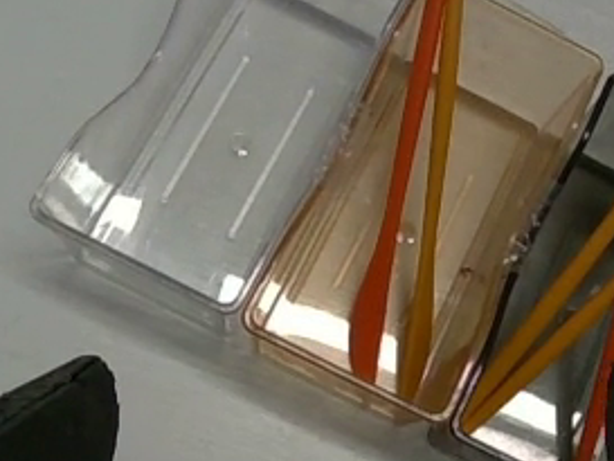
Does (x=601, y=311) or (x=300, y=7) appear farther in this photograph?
(x=300, y=7)

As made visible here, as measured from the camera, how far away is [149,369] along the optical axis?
0.36 meters

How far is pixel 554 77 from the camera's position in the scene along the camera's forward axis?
36.1 cm

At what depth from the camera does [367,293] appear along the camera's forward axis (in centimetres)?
36.5

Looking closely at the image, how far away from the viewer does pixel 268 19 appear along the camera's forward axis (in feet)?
1.34

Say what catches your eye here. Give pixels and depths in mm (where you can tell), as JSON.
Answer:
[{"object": "clear bin", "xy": [214, 106]}, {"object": "tan-orange bin", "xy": [473, 140], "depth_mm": 399}]

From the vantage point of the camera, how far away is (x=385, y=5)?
15.24 inches

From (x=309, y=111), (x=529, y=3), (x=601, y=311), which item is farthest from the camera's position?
(x=529, y=3)

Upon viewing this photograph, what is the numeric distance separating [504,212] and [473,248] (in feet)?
0.07

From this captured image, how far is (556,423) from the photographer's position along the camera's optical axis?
0.36 m

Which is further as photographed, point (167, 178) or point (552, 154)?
point (167, 178)

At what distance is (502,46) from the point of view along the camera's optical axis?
362 mm

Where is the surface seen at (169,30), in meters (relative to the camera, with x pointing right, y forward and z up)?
(-0.053, 0.360, 0.079)

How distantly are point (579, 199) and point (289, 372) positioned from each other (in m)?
0.14

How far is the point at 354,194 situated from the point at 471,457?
12.1 cm

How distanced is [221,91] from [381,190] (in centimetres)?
8.3

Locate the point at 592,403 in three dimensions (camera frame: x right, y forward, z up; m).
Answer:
(0.117, 0.350, -0.071)

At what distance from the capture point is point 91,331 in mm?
365
